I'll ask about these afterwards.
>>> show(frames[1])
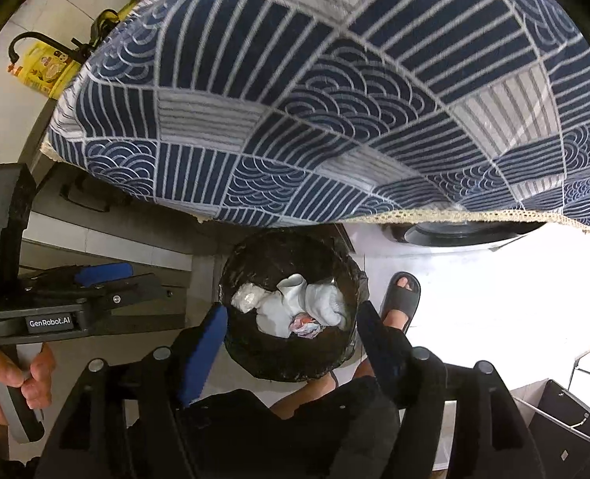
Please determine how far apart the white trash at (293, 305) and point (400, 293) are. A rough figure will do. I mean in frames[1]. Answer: 49 centimeters
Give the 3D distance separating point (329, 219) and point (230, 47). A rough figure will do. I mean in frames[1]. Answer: 24 centimeters
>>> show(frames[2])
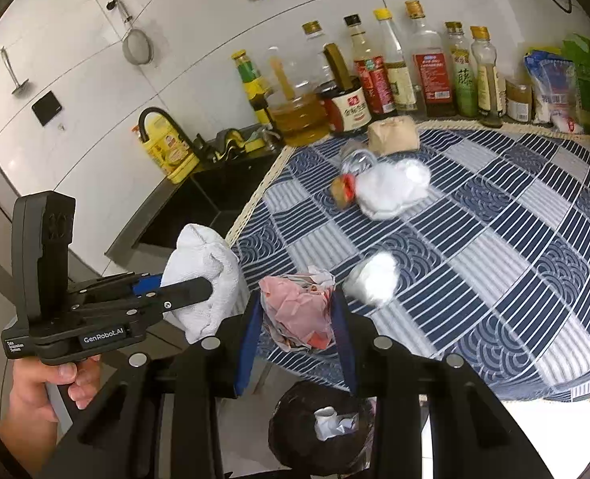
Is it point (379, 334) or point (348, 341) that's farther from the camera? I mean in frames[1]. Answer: point (348, 341)
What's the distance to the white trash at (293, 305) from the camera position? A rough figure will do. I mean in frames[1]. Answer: 44 centimeters
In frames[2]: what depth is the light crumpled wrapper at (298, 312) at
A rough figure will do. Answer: 12 centimeters
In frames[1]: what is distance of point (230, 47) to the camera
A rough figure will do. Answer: 9 centimeters
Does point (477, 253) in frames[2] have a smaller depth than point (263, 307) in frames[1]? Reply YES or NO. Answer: YES
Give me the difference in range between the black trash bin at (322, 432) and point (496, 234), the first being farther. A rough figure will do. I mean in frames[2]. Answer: 26 centimeters
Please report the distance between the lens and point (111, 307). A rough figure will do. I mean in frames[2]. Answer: 12 centimeters
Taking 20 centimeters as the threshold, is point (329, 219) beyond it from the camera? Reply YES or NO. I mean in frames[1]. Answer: YES
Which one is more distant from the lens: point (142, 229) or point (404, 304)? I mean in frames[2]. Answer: point (142, 229)
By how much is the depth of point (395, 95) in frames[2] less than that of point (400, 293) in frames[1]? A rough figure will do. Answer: 36 centimeters
